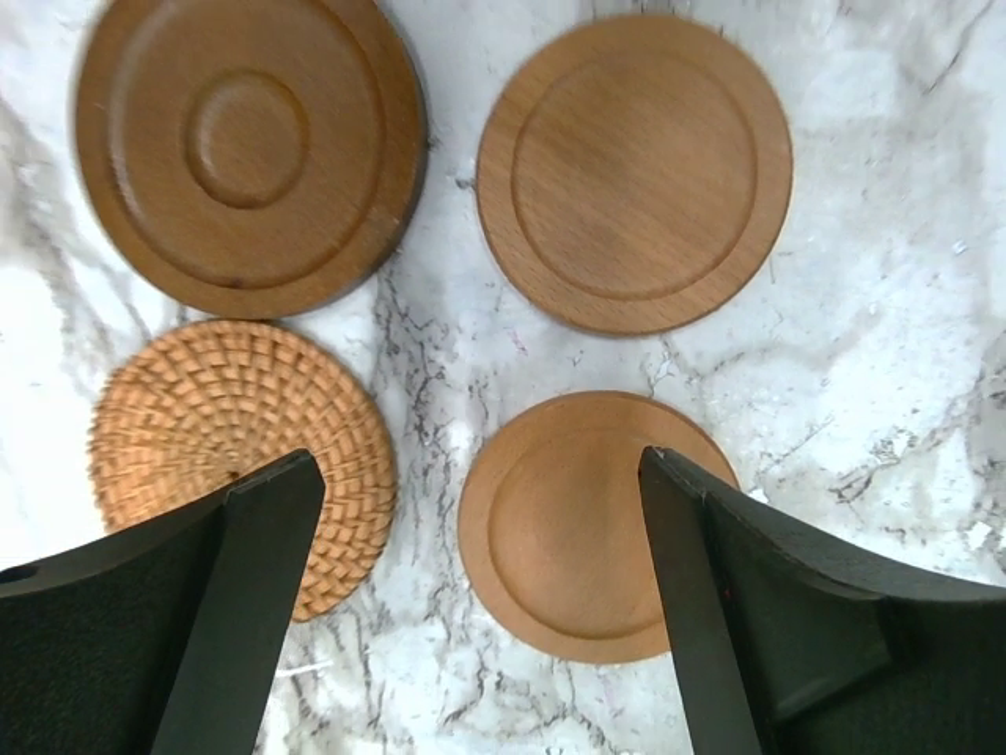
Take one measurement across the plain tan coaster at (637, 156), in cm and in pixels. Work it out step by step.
True size ≈ 8.8 cm
Opposite edges: (478, 175), (789, 175)
Size in pixels = 789 − 478 = 311 px
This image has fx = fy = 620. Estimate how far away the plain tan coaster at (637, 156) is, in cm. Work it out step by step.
Depth = focal length × true size / size in pixels = 620 × 8.8 / 311 = 17.5 cm
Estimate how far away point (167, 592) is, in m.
0.082
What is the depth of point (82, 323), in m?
0.208
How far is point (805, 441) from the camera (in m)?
0.189
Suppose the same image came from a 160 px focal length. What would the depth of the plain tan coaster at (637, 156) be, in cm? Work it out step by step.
Depth = focal length × true size / size in pixels = 160 × 8.8 / 311 = 4.5 cm
